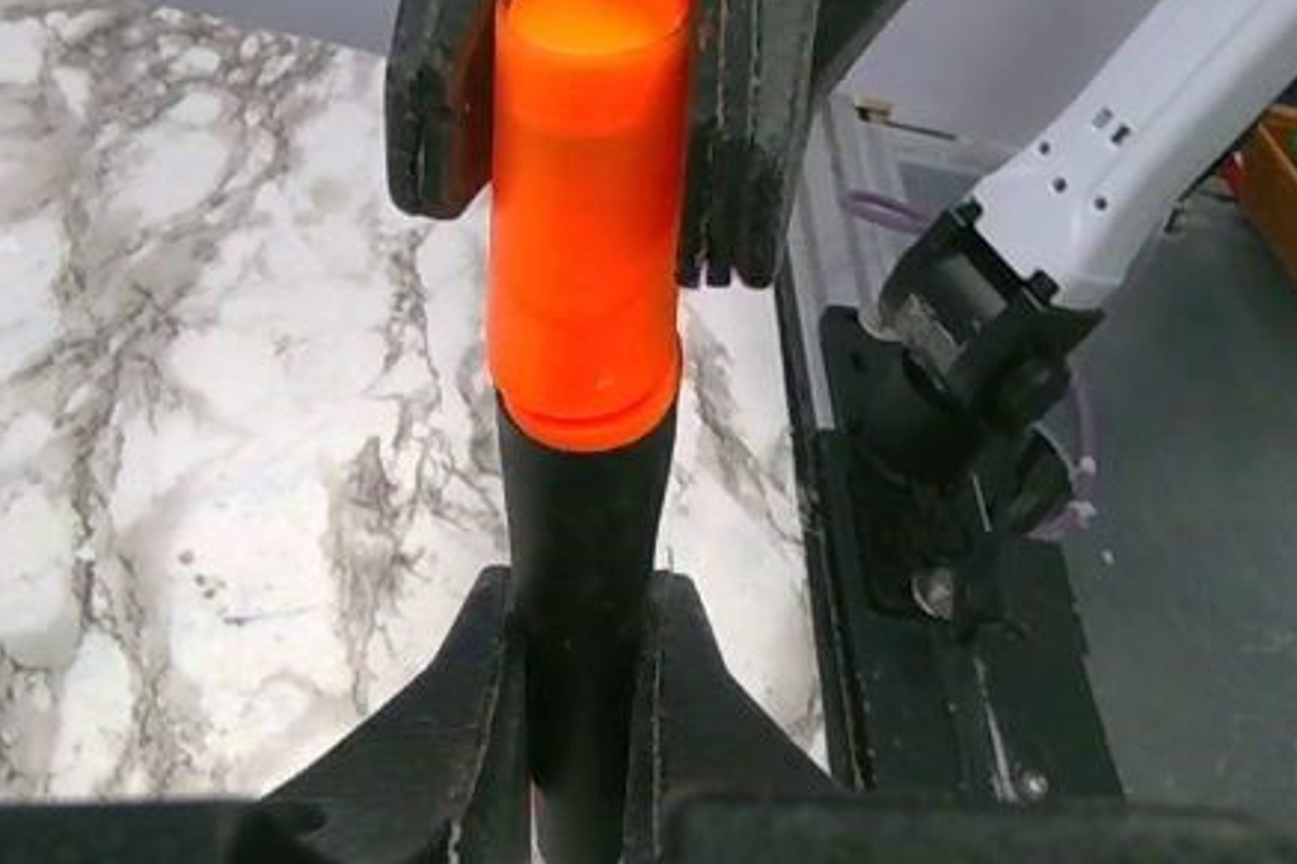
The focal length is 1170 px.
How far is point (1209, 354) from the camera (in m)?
0.747
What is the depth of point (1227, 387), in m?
0.733
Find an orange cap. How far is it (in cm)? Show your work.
Location: (598, 22)
Edges: (494, 197), (681, 203)
Span in pixels = sqrt((681 - 494)^2 + (203 - 197)^2) = 187 px
Physical span ≈ 1.4 cm
Depth = focal length * physical span / span in pixels = 1170 * 1.4 / 187 = 8.8 cm
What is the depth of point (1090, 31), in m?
0.779
